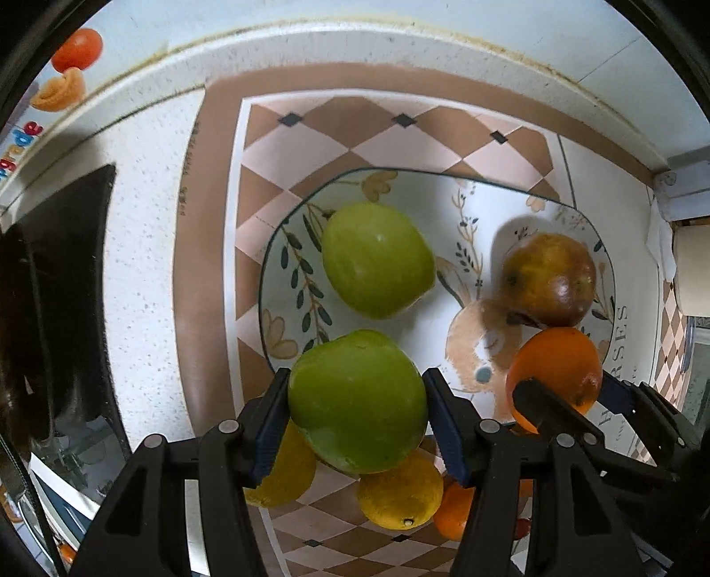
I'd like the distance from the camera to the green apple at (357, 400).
8.7 centimeters
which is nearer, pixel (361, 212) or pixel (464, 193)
pixel (361, 212)
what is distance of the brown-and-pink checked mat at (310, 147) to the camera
16.3 centimeters
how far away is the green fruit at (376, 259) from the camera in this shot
11.2 centimeters
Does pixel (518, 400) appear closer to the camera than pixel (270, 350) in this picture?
yes
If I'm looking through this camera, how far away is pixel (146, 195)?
15.6 centimeters
